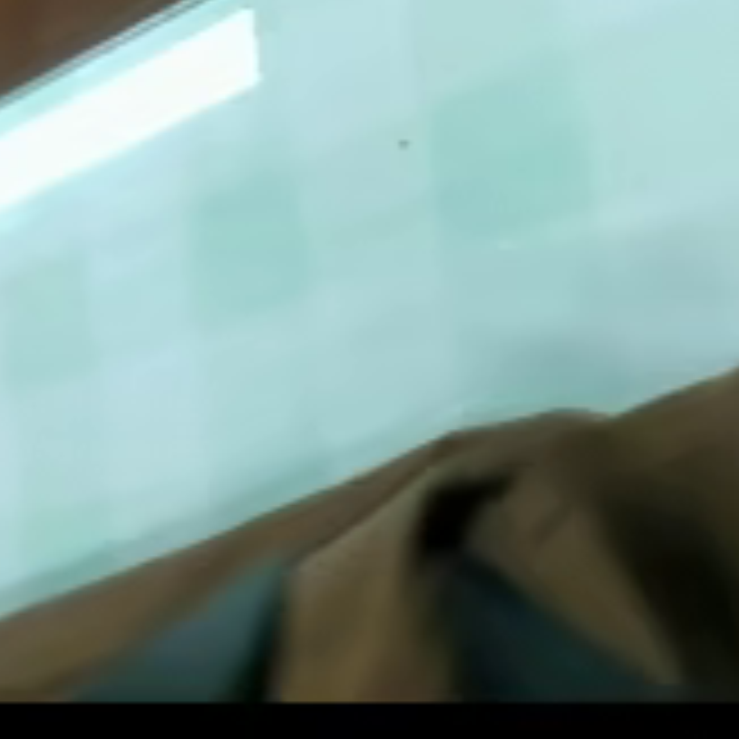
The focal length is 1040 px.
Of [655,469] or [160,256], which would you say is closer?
[655,469]

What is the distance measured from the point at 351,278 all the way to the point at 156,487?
8.6 centimetres

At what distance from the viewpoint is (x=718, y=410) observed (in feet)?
0.668

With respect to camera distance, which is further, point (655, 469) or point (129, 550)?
point (129, 550)

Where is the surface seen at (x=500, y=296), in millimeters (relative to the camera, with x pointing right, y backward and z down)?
(31, -245, -17)

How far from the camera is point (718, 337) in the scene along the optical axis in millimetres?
218

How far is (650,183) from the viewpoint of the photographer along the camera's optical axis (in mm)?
228

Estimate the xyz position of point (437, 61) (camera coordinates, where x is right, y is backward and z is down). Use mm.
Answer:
(17, -260, -77)

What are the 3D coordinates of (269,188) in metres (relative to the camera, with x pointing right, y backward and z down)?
(-0.027, -0.284, -0.050)

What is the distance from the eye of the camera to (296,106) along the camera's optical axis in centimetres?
28.2

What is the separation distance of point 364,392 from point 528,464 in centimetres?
5.3

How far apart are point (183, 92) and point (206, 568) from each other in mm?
138

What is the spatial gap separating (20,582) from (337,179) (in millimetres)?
163

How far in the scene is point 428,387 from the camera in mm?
252

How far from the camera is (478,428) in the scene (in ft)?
0.791

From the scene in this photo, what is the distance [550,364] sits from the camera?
237 millimetres

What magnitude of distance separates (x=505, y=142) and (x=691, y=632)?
119mm

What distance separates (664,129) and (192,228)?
0.443ft

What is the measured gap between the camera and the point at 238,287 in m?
0.288

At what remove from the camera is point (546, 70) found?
24.4 centimetres
